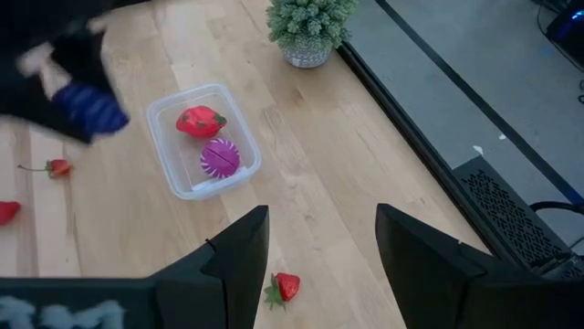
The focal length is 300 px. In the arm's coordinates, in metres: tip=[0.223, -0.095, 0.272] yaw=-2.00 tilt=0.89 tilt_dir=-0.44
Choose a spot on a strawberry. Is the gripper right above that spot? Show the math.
Strawberry: pixel (285, 287)
Spot straight below the gripper: (299, 302)
Error right in the image: about -0.016 m
Error up in the image: about 0.014 m
Image right, in the arm's axes = (cos(yaw), sin(yaw)) = (cos(-2.00), sin(-2.00)) = (-0.416, -0.909)
Image up, in the arm's axes = (-sin(yaw), cos(yaw)) = (0.909, -0.416)
Move = error right * image right + error up * image up = -0.016 * (-0.416, -0.909) + 0.014 * (0.909, -0.416) = (0.019, 0.009) m
Target = tip + move = (0.223, -0.095) + (0.019, 0.009) = (0.242, -0.086) m
Distance to move = sqrt(0.019^2 + 0.009^2) = 0.021 m
Lined up (within 0.02 m)? 0.021 >= 0.02, so no
